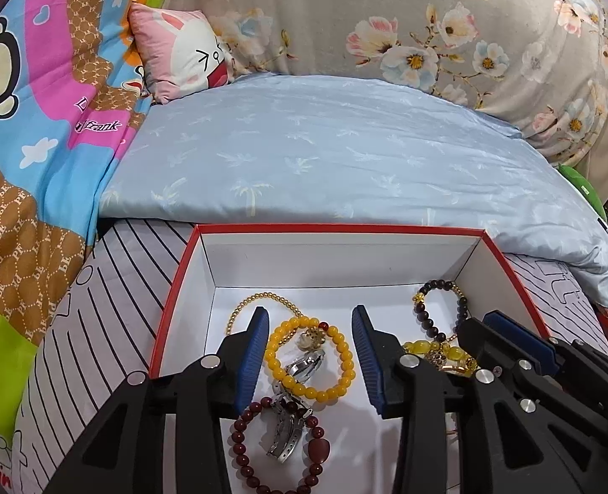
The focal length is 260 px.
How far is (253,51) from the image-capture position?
0.726 metres

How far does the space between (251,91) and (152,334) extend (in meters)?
0.675

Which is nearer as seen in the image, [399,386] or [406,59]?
[399,386]

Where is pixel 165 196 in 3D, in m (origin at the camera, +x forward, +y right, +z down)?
(0.231, -0.139, -0.051)

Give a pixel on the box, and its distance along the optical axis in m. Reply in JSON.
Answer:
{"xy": [334, 227], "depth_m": 0.170}

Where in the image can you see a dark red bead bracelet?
(277,451)

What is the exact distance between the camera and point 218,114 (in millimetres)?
435

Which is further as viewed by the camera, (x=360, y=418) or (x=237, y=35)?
(x=237, y=35)

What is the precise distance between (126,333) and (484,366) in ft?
0.756

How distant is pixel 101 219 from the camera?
0.237 meters

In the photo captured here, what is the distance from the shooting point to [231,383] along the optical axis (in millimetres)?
70

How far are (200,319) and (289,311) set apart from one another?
0.066m

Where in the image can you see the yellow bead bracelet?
(311, 357)

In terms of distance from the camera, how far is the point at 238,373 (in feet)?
0.241

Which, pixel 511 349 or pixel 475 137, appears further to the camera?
pixel 475 137

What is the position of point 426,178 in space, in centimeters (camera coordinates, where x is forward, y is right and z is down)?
(30.2, 15.9, -8.9)

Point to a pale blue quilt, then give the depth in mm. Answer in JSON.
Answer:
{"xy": [330, 148], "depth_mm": 335}

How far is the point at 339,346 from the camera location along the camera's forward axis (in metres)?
0.167

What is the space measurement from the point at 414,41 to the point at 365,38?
0.179m

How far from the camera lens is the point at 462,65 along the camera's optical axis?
25.82 inches

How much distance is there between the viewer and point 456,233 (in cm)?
18.0
